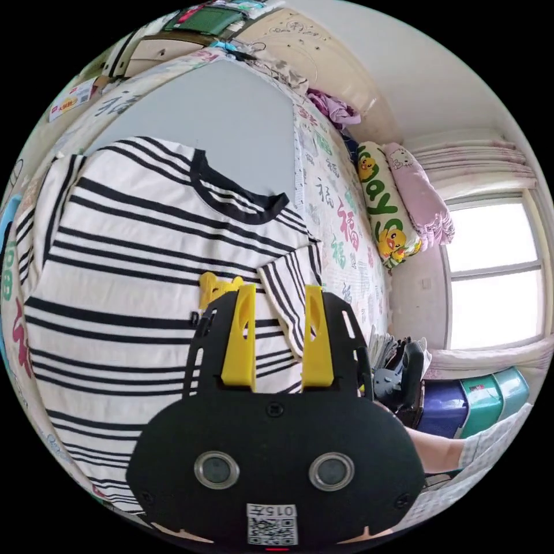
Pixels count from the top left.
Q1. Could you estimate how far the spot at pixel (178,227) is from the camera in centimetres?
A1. Approx. 16.5 centimeters.

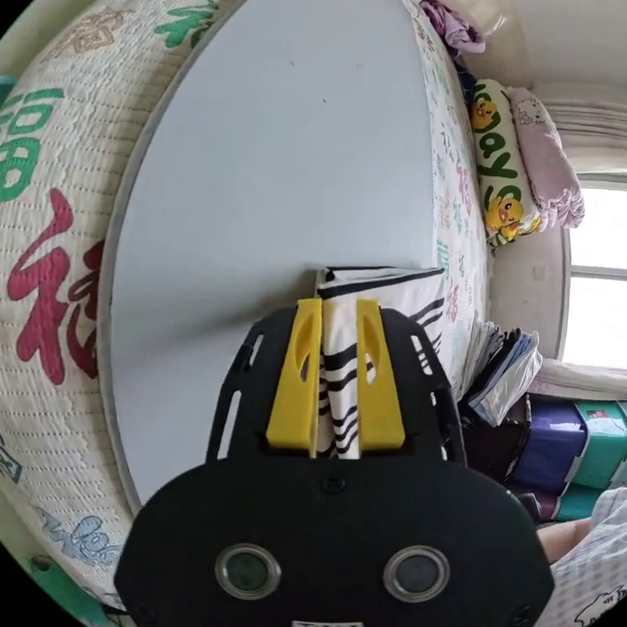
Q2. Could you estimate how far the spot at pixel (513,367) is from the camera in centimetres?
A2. Approx. 62.9 centimeters.

